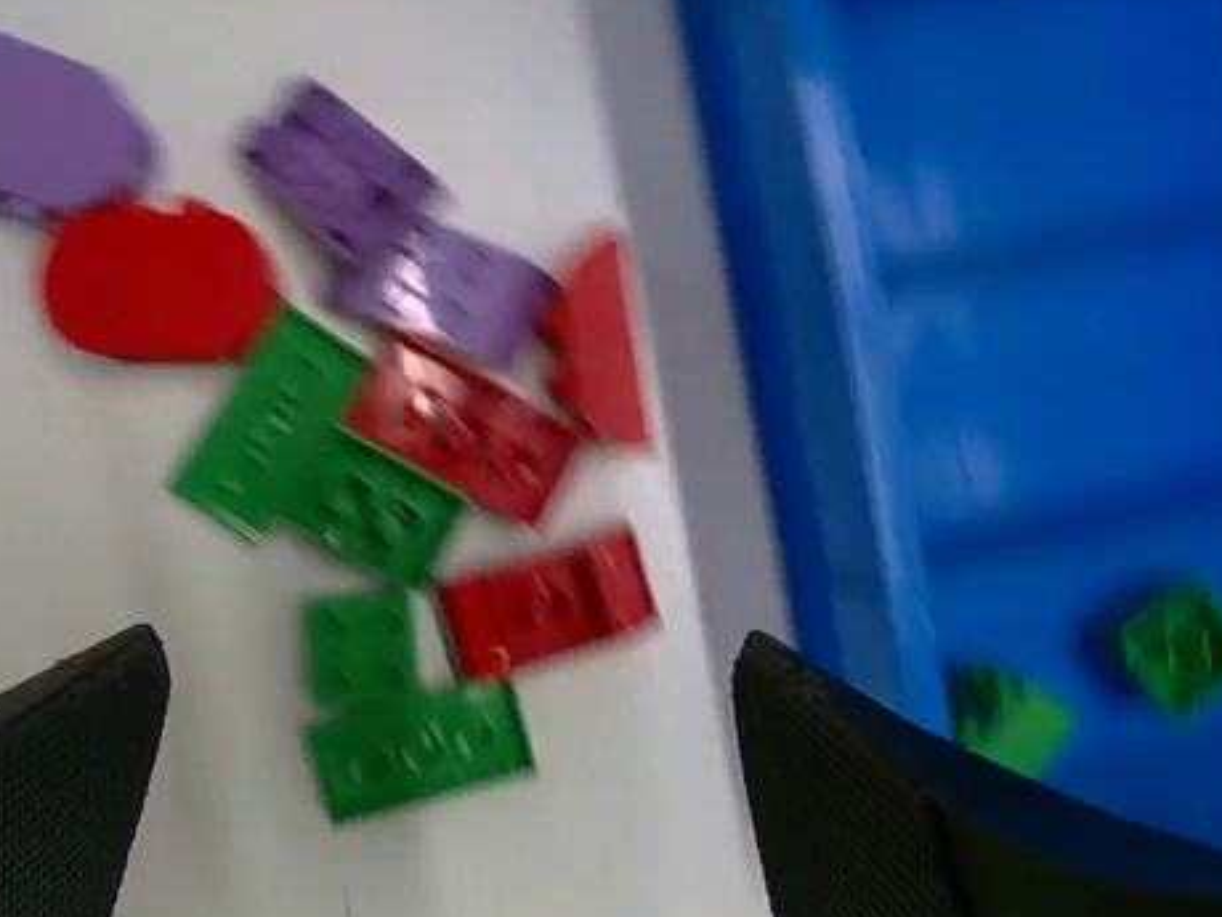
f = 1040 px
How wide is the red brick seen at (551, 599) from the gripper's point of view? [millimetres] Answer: approximately 29 millimetres
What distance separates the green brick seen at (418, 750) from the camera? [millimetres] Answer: approximately 312 millimetres
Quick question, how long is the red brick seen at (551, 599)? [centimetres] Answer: approximately 5.8 centimetres
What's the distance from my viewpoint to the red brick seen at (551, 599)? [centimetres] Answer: approximately 30.0 centimetres
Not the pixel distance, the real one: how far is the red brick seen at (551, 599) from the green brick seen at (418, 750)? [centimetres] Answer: approximately 6.2 centimetres
